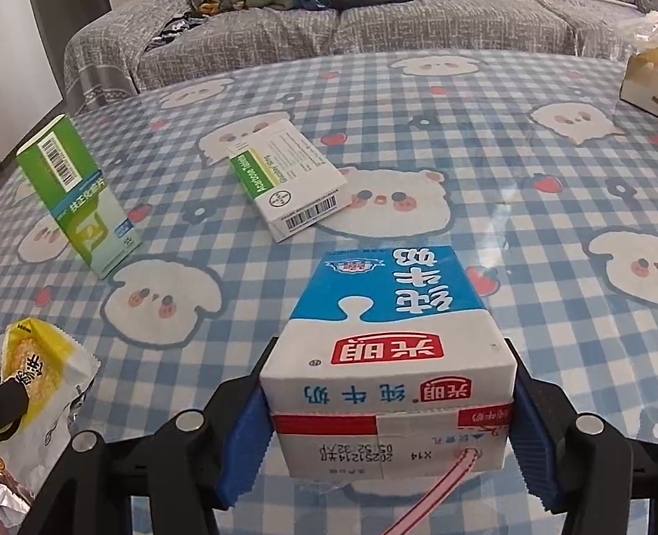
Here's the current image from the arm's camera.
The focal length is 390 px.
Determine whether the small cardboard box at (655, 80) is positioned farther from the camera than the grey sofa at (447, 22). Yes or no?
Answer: no
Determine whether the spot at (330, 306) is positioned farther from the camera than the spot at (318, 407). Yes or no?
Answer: yes
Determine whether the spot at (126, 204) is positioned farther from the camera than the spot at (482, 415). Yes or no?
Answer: yes
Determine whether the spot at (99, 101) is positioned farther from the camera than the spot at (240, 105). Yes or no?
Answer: yes
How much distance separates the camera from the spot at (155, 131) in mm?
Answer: It's about 424 millimeters away.
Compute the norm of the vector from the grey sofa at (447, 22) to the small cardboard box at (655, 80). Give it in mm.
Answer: Approximately 674 millimeters.
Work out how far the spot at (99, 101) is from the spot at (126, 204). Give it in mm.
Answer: Around 1013 millimeters, point to point.
